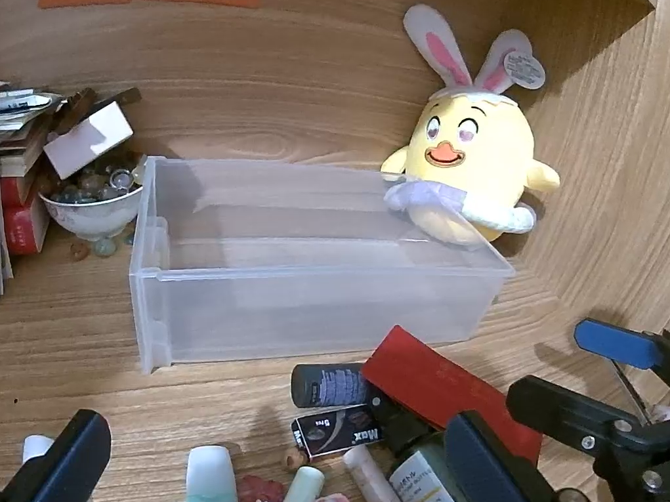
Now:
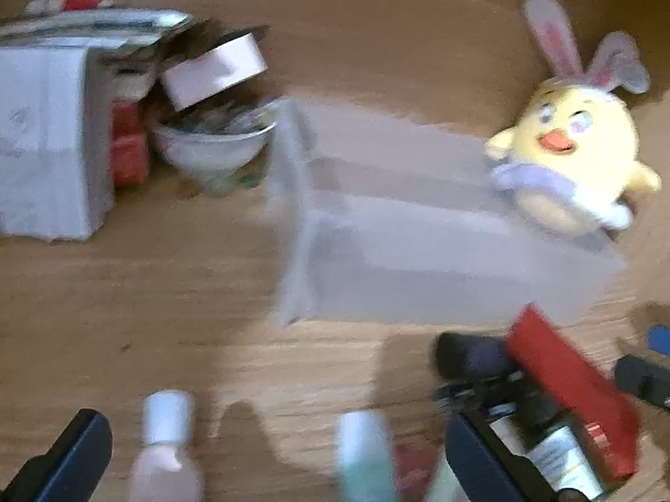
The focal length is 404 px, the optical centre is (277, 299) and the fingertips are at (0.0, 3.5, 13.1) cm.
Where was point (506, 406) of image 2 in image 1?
[371, 432]
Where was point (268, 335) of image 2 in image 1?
[133, 383]
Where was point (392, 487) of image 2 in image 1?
out of view
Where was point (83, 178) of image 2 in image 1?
out of view
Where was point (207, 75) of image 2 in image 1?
[81, 144]
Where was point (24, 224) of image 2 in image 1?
out of view
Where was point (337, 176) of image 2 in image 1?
[219, 223]
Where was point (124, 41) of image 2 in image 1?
out of view
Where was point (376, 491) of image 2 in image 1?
out of view
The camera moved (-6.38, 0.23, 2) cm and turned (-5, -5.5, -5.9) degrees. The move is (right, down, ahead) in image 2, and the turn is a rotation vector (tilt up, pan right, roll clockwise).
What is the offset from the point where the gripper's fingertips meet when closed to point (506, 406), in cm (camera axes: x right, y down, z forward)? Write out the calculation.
In image 1: (371, 432)
Lens distortion: too large to triangulate
Depth by eye ≈ 19.9 cm
Right of the camera ≈ 13.2 cm
Down from the camera ≈ 6.2 cm
Offset = (right, down, depth) - fingertips = (13.2, 6.2, 19.9) - (0.0, 3.5, 13.1) = (13.2, 2.7, 6.8) cm
Between the fingers? no
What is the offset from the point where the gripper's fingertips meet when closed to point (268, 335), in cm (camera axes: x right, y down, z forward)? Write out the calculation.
In image 1: (133, 383)
Lens distortion: too large to triangulate
Depth by eye ≈ 22.3 cm
Right of the camera = (x - centre x) × depth / focal length = (268 - 277) × 22.3 / 404 = -0.5 cm
Down from the camera = (y - centre y) × depth / focal length = (335 - 299) × 22.3 / 404 = 2.0 cm
Offset = (right, down, depth) - fingertips = (-0.5, 2.0, 22.3) - (0.0, 3.5, 13.1) = (-0.5, -1.5, 9.2) cm
Between the fingers? no
